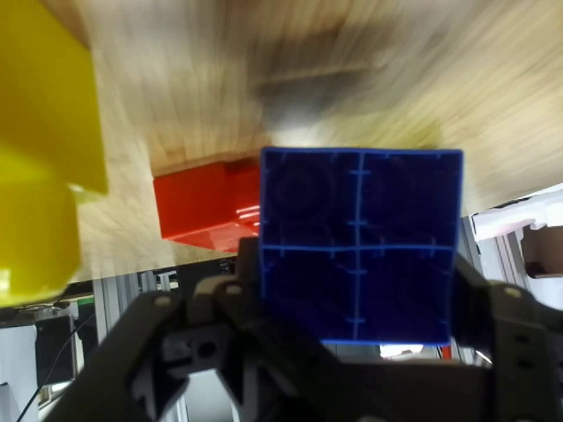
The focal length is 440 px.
Along the camera's viewing axis, the blue block is 135 mm out.
The real width of the blue block is roughly 58 mm.
